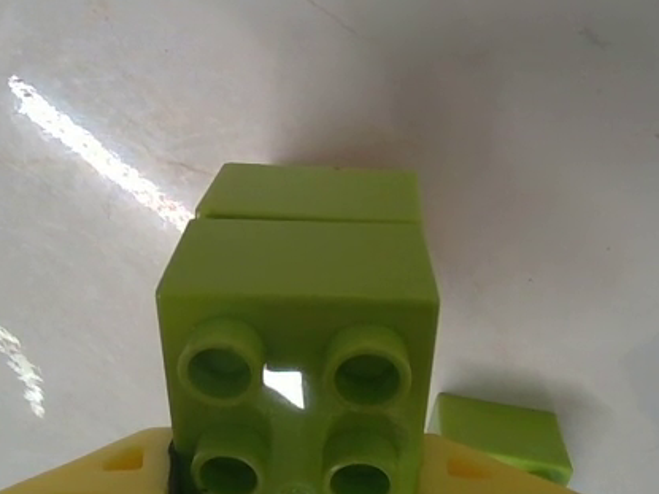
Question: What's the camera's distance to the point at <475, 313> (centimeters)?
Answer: 15.8

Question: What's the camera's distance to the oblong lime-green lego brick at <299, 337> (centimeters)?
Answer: 7.1

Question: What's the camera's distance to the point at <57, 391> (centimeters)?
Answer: 18.3

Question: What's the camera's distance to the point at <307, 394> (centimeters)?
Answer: 7.4

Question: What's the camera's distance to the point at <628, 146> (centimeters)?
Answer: 13.5

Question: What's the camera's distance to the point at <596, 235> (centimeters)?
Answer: 14.5

